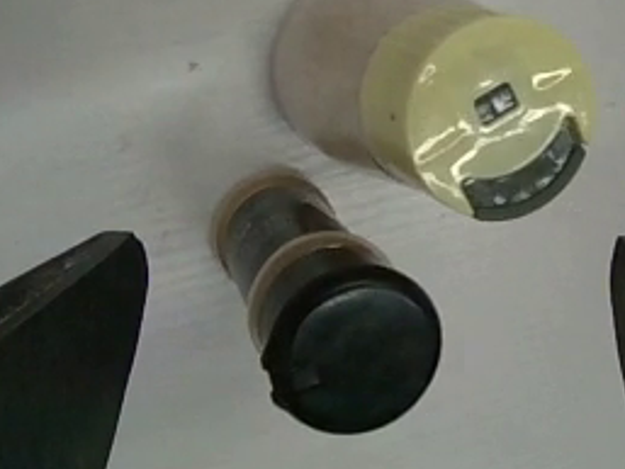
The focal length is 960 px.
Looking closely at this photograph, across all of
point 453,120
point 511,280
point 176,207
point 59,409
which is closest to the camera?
point 59,409

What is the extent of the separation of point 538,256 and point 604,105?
5.9 cm

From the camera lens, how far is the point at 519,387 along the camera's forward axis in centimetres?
35.5

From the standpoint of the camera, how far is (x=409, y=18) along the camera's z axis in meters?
0.223

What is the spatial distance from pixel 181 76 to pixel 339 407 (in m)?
0.123

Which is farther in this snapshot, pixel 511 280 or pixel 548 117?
pixel 511 280

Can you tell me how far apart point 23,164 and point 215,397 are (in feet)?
0.324

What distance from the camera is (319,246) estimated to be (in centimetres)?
23.6

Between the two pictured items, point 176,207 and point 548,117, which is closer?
point 548,117

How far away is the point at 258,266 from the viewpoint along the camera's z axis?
0.252 m

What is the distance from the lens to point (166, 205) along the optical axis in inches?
12.01

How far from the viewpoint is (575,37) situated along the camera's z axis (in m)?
0.322

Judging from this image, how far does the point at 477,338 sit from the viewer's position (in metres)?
0.346

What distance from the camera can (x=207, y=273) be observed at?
1.032ft

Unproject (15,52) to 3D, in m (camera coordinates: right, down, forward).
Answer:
(-0.085, -0.053, 0.282)

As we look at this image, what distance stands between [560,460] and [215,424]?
0.136 meters

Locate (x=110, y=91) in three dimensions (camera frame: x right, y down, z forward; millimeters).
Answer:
(-60, -43, 291)

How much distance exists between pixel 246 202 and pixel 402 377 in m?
0.095

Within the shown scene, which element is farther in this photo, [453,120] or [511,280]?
[511,280]

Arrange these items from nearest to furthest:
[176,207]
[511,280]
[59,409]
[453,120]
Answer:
[59,409] → [453,120] → [176,207] → [511,280]

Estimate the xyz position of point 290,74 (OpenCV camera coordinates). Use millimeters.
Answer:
(-6, -48, 283)

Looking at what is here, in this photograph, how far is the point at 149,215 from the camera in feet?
1.000

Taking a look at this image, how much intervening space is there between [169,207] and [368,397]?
0.364ft
